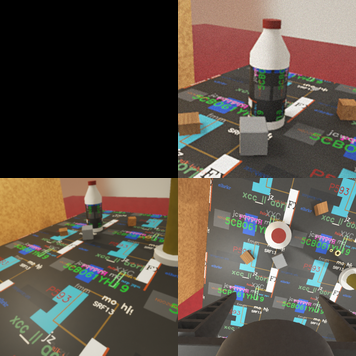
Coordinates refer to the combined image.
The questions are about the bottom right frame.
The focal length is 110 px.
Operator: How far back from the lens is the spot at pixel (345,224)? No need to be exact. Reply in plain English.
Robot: 37 centimeters from the camera.
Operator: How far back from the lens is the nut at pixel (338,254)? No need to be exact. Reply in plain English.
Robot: 39 centimeters from the camera.
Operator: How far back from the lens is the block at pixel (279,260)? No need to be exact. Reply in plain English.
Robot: 38 centimeters from the camera.
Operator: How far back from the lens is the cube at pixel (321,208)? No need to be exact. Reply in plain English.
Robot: 33 centimeters from the camera.
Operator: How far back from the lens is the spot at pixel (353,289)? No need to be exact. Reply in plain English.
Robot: 43 centimeters from the camera.
